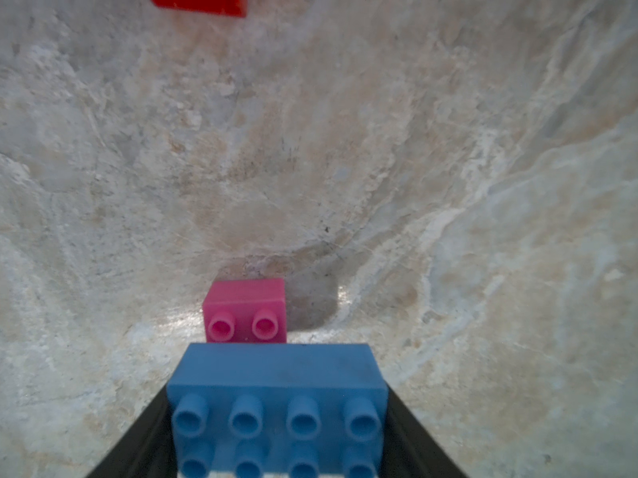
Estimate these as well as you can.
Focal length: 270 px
Query: Not the pixel distance, the real one: how far is the point at (158,274) from the point at (520,152), in inches? Reply in plain English.
Result: Going straight from the point at (158,274) to the point at (520,152) covers 6.2 inches.
Query: Which of the point at (158,274) and the blue brick at (277,381) is at the front, depth-wise? Reply in plain English.
Result: Of the point at (158,274) and the blue brick at (277,381), the one in front from the camera's view is the blue brick at (277,381).
Query: Does the camera see the point at (520,152) from a shorter distance than the pink brick at (245,309)?
Result: No
Query: farther from camera: the point at (576,424) or the point at (241,300)? Reply in plain English.
Result: Of the point at (576,424) and the point at (241,300), the camera is farther from the point at (576,424).
Query: The point at (62,21) — depth, in inches? Reply in plain English.
Result: The range from the camera to the point at (62,21) is 3.3 inches.
